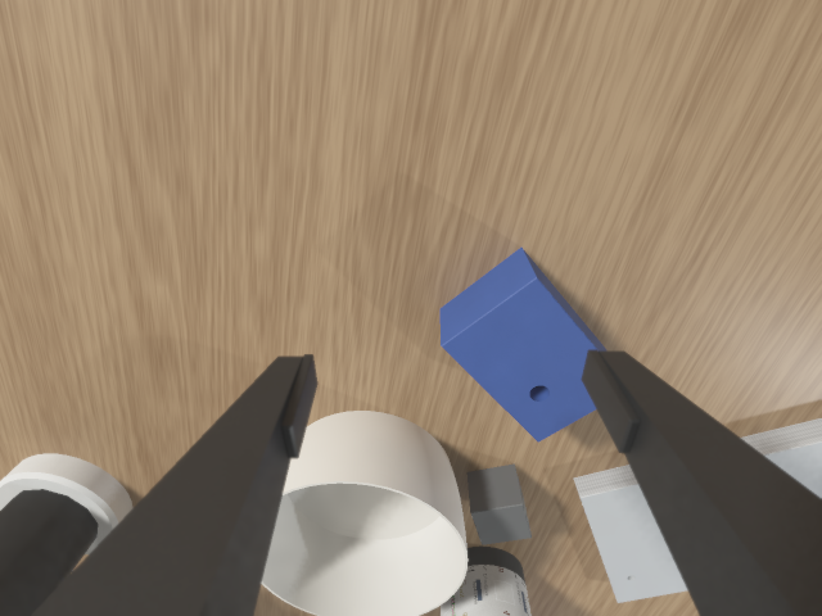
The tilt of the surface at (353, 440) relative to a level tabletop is 84 deg.
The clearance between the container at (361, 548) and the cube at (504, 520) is 5 mm.
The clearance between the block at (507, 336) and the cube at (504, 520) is 58 mm.
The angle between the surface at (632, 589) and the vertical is 90 deg.
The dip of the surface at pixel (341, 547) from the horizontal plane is 81 deg.
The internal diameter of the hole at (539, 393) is 10 mm.
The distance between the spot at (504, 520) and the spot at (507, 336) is 142 mm.
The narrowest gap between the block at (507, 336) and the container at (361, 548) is 60 mm.
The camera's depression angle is 62 deg.
